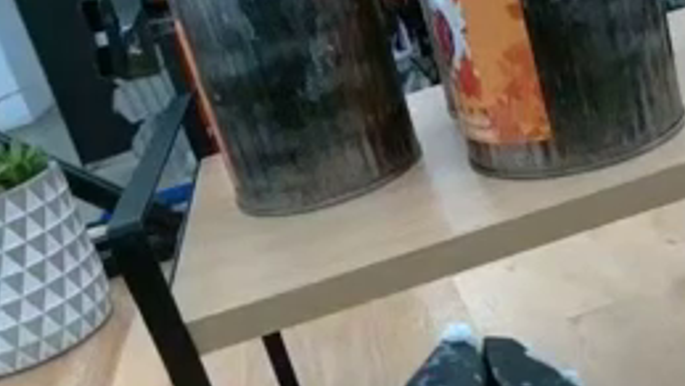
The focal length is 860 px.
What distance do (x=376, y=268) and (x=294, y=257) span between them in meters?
0.034

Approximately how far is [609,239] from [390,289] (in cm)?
33.6

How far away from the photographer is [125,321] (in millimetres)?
670

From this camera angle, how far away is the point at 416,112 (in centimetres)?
40.1

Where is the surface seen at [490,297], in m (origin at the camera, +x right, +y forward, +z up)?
(0.093, 0.528, -0.065)

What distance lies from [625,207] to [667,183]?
0.58 inches

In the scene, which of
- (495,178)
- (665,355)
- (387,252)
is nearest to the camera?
(387,252)

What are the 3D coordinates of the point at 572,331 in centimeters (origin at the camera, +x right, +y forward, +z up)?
(12.7, 46.2, -7.7)

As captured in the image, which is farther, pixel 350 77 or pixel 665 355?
pixel 665 355

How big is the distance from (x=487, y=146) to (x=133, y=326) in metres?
0.445

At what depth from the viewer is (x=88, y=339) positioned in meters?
0.659

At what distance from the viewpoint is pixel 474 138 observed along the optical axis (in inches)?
11.50

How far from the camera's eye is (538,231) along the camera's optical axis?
0.255 metres

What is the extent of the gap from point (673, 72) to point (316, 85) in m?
0.119

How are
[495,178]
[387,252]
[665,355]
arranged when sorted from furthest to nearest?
[665,355] > [495,178] > [387,252]

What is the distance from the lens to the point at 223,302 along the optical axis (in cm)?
26.3

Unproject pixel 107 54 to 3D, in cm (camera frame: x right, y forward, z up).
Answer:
(-16.1, 60.4, 9.5)

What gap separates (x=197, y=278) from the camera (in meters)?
0.287

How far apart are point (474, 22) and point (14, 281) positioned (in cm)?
46.6

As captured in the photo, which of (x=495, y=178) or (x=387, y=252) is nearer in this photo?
(x=387, y=252)

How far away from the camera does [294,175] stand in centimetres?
31.4

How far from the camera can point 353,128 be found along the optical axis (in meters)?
0.310
